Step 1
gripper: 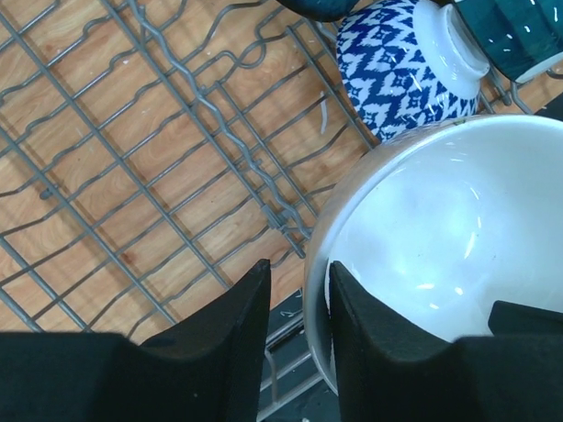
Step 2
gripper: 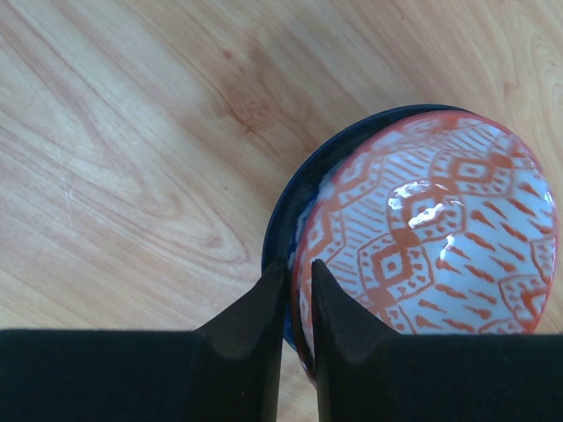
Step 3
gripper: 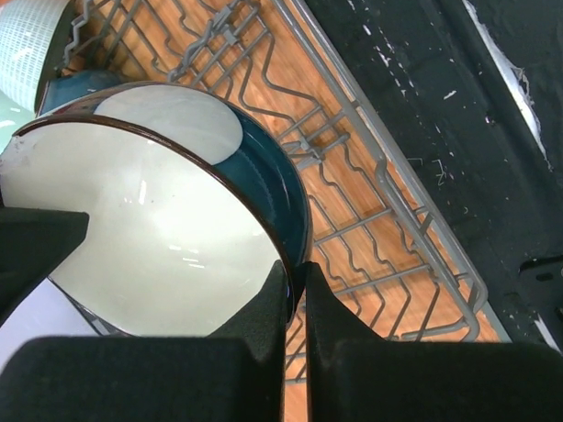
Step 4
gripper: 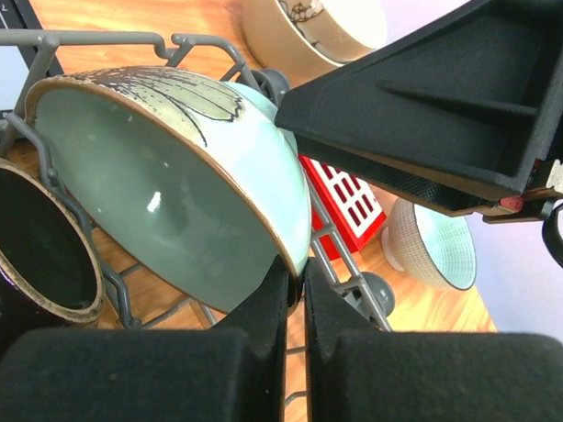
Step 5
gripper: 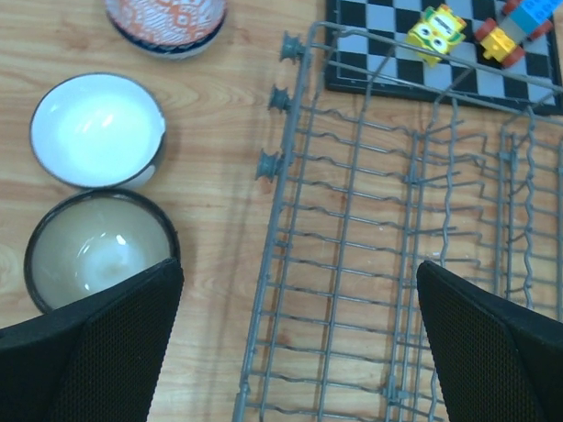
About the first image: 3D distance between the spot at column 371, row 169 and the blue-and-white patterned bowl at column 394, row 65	13.7 cm
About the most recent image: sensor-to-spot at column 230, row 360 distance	39.2 cm
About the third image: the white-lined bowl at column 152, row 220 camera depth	17.7 cm
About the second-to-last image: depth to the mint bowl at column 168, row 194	18.1 cm
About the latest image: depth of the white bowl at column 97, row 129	39.4 cm
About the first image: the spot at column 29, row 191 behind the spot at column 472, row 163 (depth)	17.8 cm
